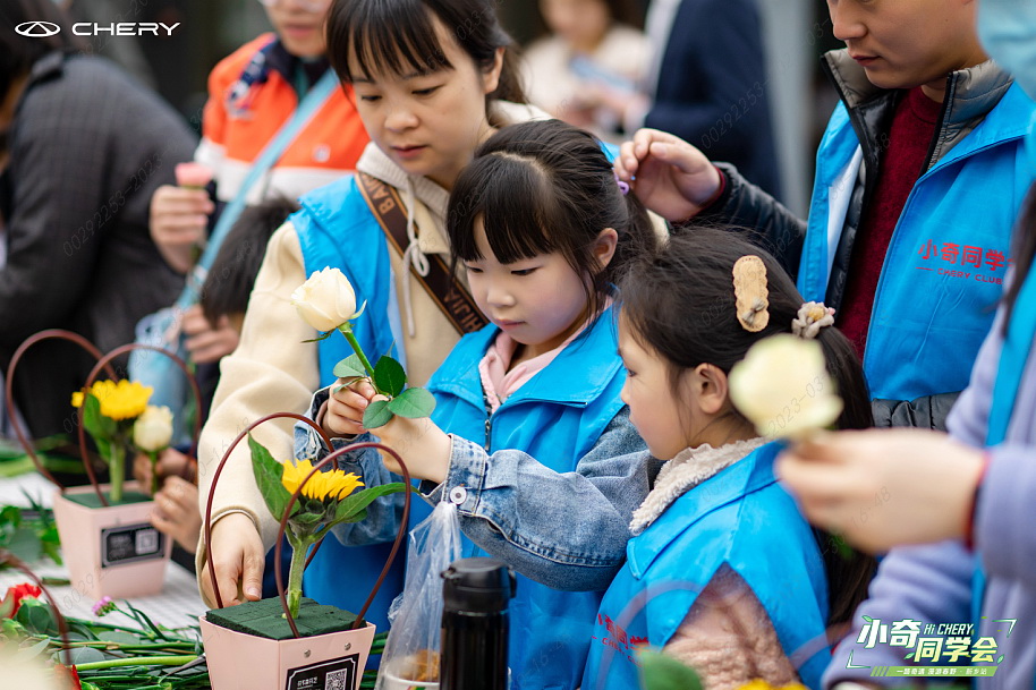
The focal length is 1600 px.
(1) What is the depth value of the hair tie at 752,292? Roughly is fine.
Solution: 4 ft
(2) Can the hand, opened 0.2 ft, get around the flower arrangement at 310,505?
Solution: no
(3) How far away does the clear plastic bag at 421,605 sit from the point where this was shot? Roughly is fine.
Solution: 4 ft
